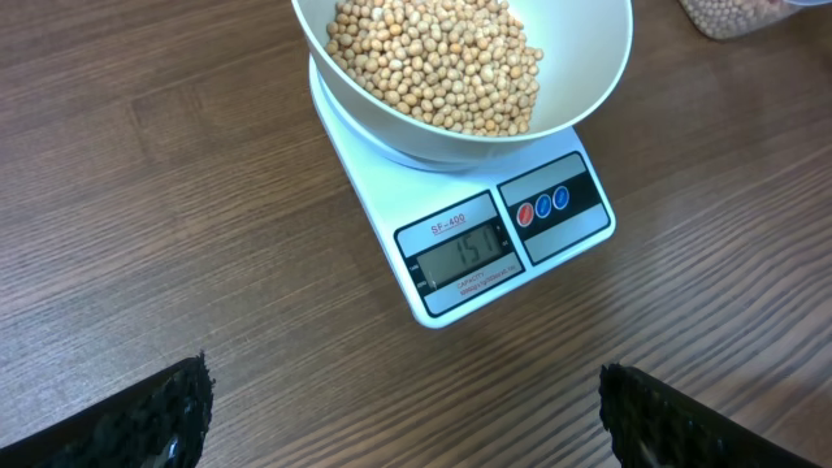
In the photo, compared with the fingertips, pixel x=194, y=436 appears lower.
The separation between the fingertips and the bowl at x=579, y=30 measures 22.5 centimeters.
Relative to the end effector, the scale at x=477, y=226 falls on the right.
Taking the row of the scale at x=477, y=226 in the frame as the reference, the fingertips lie below it.
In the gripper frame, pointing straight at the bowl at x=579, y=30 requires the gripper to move up.
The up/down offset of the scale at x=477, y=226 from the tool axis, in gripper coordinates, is 3.5 centimeters down.
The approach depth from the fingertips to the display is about 15.1 centimeters.
